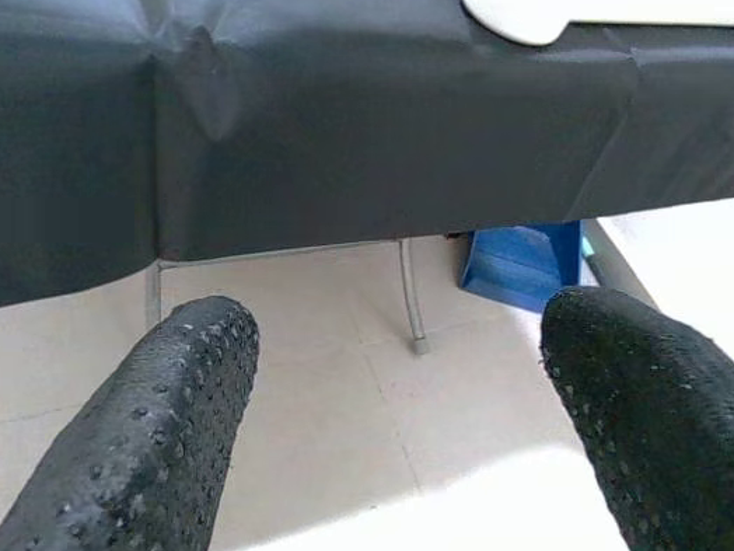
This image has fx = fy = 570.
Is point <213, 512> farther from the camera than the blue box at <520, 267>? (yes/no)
no
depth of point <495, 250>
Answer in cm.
Maybe 108.6cm.
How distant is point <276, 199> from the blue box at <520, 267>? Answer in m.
approx 0.873m
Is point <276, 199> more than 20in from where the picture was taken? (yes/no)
no
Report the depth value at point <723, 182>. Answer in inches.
16.7in from the camera.
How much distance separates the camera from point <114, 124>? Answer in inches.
I'd say 9.2in.
